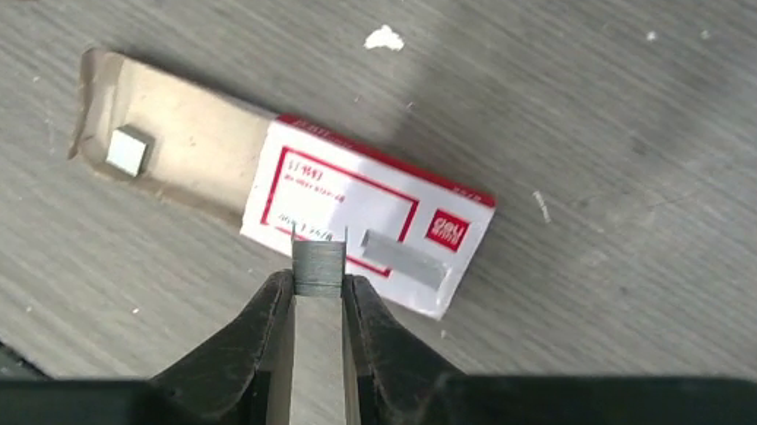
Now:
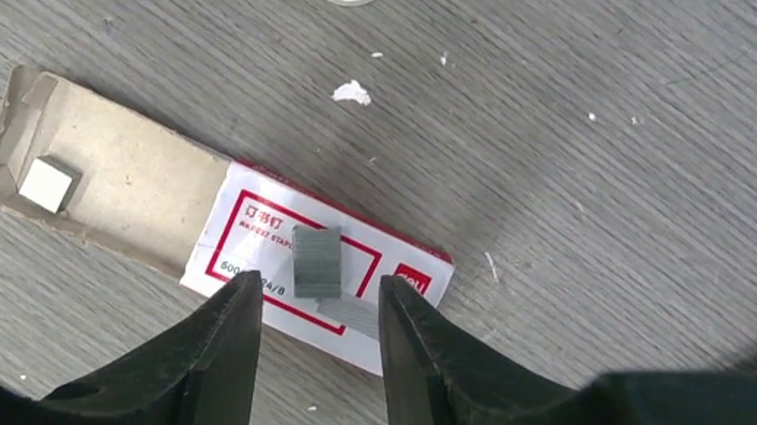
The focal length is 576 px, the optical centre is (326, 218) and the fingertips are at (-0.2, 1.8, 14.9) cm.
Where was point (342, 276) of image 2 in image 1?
[383, 223]
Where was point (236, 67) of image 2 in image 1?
[271, 26]
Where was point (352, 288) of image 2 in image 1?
[394, 234]
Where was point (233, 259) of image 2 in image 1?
[283, 210]
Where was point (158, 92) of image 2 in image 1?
[208, 58]
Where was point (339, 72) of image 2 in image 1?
[369, 19]
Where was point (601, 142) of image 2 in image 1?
[663, 64]
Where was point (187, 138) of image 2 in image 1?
[236, 99]
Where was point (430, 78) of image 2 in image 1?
[463, 14]
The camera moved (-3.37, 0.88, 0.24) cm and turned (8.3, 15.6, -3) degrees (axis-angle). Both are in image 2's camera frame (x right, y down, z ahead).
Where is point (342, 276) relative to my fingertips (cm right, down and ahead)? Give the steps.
Same point in image 1: (383, 223)
Lens distortion: small
Corrected for the turn = (383, 223) rotated by (-8.3, -15.6, 3) degrees = (222, 307)
Parallax in x = 222 − 342 = -120 px
Pixels from centre = 222 − 326 = -104 px
Depth = (focal length × move right − pixels from centre × move ahead) ÷ parallax = (576 × (-3.37) − (-104) × 0.24) ÷ (-120) = (-1941.12 − (-24.96)) ÷ (-120) = -1916.16 ÷ (-120) = 16.0 cm
Right of the camera = (x − centre x) × depth ÷ focal length = (342 − 326) × 16.0 ÷ 576 = 0.4 cm
Down from the camera = (y − centre y) × depth ÷ focal length = (276 − 218) × 16.0 ÷ 576 = 1.6 cm
Offset = (right, down, depth) − fingertips = (0.4, 1.6, 16.0) − (-0.2, 1.8, 14.9) = (0.6, -0.2, 1.1) cm
Between the fingers? maybe
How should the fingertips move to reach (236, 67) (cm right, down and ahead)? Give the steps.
Same point in image 1: (271, 26)
Lens distortion: small
Corrected for the turn = (271, 26) rotated by (-8.3, -15.6, 3) degrees = (118, 100)
Parallax in x = 118 − 236 = -118 px
Pixels from centre = 118 − 326 = -208 px
Depth = (focal length × move right − pixels from centre × move ahead) ÷ parallax = (576 × (-3.37) − (-208) × 0.24) ÷ (-118) = (-1941.12 − (-49.92)) ÷ (-118) = -1891.2 ÷ (-118) = 16.0 cm
Right of the camera = (x − centre x) × depth ÷ focal length = (236 − 326) × 16.0 ÷ 576 = -2.5 cm
Down from the camera = (y − centre y) × depth ÷ focal length = (67 − 218) × 16.0 ÷ 576 = -4.2 cm
Offset = (right, down, depth) − fingertips = (-2.5, -4.2, 16.0) − (-0.2, 1.8, 14.9) = (-2.3, -6.0, 1.1) cm
Between the fingers? no
